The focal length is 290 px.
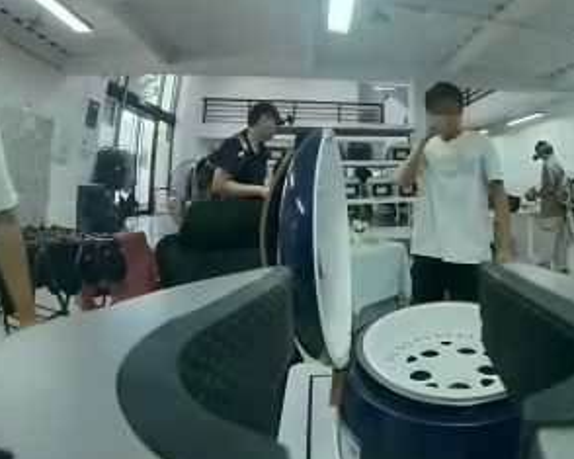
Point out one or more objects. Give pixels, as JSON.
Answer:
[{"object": "cooker", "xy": [424, 428]}]

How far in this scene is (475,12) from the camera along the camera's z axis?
1848 mm

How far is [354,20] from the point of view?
2.380m

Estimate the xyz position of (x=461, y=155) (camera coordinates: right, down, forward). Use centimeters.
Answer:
(77.6, -30.3, 114.1)

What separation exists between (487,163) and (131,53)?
4.115 m

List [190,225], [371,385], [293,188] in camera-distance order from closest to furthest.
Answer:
1. [293,188]
2. [371,385]
3. [190,225]

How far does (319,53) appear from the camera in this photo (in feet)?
10.675

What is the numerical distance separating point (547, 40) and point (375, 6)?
2177 mm

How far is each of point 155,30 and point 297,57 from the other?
5.729 feet

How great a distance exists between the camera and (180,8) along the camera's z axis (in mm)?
2434

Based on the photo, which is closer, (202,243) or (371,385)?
(371,385)

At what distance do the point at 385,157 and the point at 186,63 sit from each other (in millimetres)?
2858

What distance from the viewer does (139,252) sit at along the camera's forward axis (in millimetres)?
2192

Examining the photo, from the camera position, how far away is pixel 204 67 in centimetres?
354.9

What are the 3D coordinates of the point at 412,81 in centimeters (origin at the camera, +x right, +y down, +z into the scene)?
(158.5, -190.7, 325.6)

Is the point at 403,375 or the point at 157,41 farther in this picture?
the point at 157,41

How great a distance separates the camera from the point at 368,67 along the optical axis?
3.320 m

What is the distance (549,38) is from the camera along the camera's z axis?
6.229 ft
